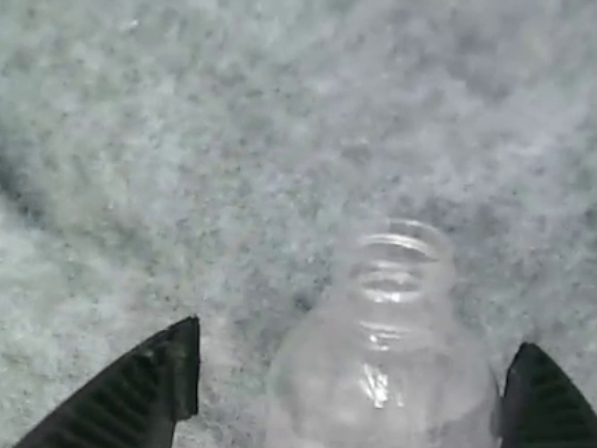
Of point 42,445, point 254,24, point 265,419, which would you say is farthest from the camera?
point 265,419

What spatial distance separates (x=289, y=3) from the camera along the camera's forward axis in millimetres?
113

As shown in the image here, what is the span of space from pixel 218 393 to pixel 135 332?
0.081ft

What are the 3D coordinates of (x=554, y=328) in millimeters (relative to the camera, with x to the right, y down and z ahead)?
(56, 23, 141)

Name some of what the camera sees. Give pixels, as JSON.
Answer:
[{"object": "uncapped bottle", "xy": [383, 395]}]

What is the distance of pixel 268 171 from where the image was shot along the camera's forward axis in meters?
0.125

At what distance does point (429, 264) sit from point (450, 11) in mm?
49

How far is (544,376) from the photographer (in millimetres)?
113

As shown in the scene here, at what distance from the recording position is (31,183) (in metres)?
0.124

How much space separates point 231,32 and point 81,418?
0.236ft

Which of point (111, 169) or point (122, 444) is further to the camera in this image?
point (111, 169)

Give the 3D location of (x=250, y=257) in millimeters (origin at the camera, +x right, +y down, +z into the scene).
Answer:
(-10, 7, 132)

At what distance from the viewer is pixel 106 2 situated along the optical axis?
0.367ft

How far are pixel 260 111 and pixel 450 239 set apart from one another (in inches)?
1.86

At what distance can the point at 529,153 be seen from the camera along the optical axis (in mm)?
125

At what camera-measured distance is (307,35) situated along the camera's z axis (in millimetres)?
115

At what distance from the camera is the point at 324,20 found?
114 millimetres

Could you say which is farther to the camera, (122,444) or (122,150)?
(122,150)
